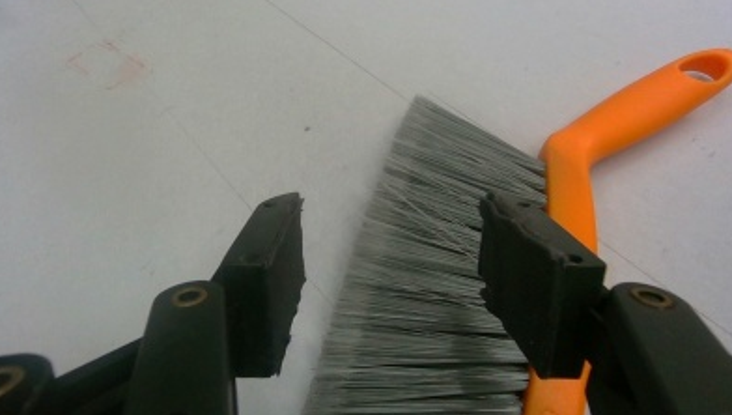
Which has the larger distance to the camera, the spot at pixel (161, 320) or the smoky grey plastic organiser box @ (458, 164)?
I'd need a view that shows the smoky grey plastic organiser box, and this one doesn't.

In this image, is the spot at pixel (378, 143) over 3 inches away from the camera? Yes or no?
yes

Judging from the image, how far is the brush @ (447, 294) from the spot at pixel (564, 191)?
2.4 inches

